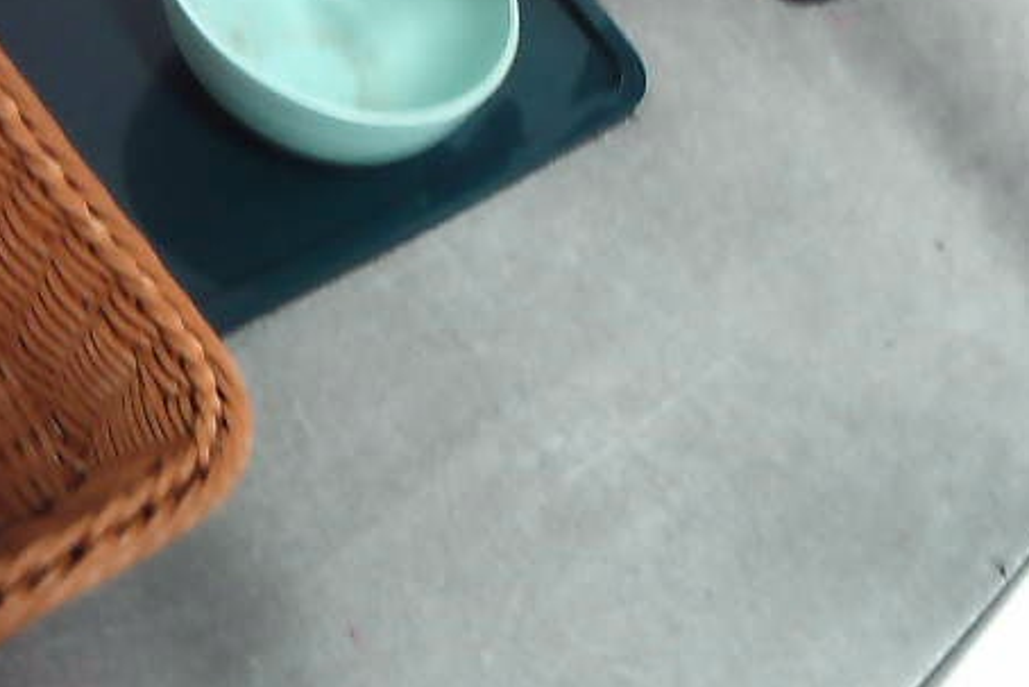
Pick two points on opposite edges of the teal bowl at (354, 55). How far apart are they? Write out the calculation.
Actual span: about 11.1 cm
Edges: (184, 55), (513, 55)
Span in pixels = 513 - 184 = 329 px
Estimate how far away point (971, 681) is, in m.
0.41
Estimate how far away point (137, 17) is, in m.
0.37
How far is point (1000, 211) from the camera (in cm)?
52.7
